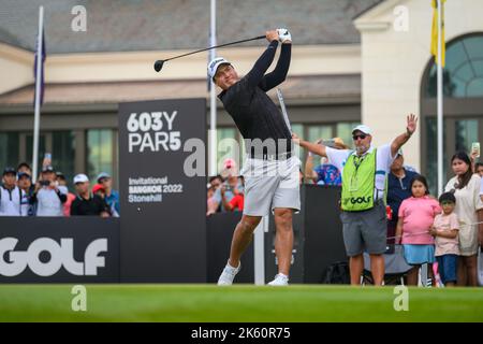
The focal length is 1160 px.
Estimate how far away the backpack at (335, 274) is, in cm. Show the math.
Edges: (323, 274), (349, 274)
Actual span ≈ 31.1 cm
Span in the image = 349 - 323 = 26 px
Depth = focal length × actual span / span in the image = 1160 × 31.1 / 26 = 1387.5 cm
